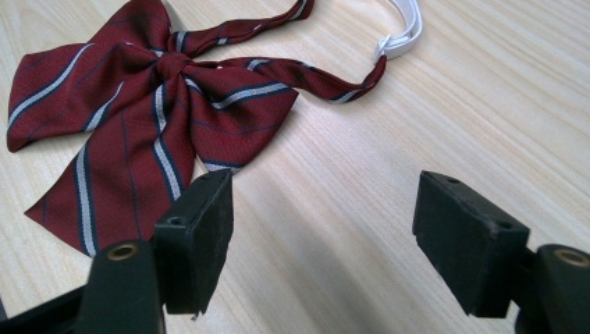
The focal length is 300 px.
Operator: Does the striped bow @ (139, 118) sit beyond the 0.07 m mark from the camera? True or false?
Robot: true
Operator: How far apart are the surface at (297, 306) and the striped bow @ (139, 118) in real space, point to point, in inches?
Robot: 4.5 in
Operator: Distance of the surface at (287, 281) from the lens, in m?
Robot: 0.126 m
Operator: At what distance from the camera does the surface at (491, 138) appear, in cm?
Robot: 14.6 cm
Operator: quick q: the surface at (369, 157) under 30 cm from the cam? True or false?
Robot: true
